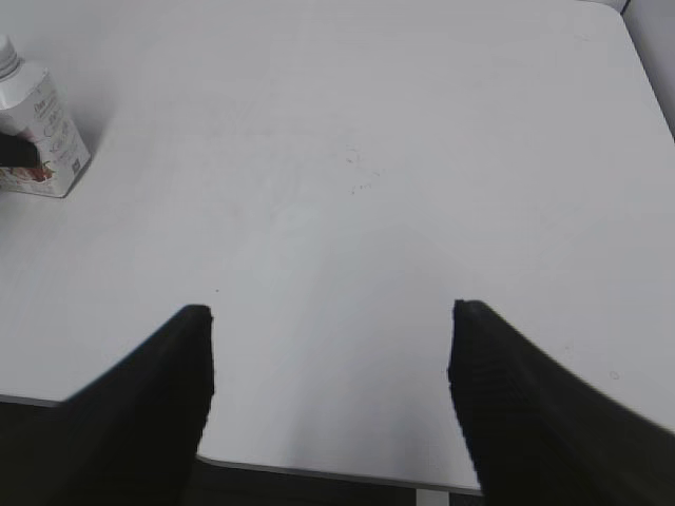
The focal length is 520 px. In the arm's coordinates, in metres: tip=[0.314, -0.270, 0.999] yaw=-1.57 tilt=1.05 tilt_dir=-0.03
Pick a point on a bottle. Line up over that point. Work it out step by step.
Bottle: pixel (34, 115)
Where the gripper would land: (307, 505)
Error right in the picture ≈ -0.206 m
Error up in the picture ≈ 0.251 m
Picture right, in the arm's axes = (cos(yaw), sin(yaw)) = (cos(-1.57), sin(-1.57)) = (0.001, -1.000)
Picture up, in the arm's axes = (-sin(yaw), cos(yaw)) = (1.000, 0.001)
Move = error right · picture right + error up · picture up = -0.206 · (0.001, -1.000) + 0.251 · (1.000, 0.001) = (0.251, 0.206) m
Goal = tip + move = (0.314, -0.270) + (0.251, 0.206) = (0.565, -0.064) m
Length of the move = √(0.251² + 0.206²) = 0.325 m
Lined up before the move (within 0.02 m)? 0.325 ≥ 0.02, so no
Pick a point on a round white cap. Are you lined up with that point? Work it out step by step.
Round white cap: pixel (7, 53)
Where the gripper would land: (307, 505)
Error right in the picture ≈ -0.215 m
Error up in the picture ≈ 0.269 m
Picture right, in the arm's axes = (cos(yaw), sin(yaw)) = (cos(-1.57), sin(-1.57)) = (0.001, -1.000)
Picture up, in the arm's axes = (-sin(yaw), cos(yaw)) = (1.000, 0.001)
Move = error right · picture right + error up · picture up = -0.215 · (0.001, -1.000) + 0.269 · (1.000, 0.001) = (0.269, 0.215) m
Goal = tip + move = (0.314, -0.270) + (0.269, 0.215) = (0.583, -0.055) m
Length of the move = √(0.269² + 0.215²) = 0.344 m
Lined up (within 0.02 m)? 0.344 ≥ 0.02, so no
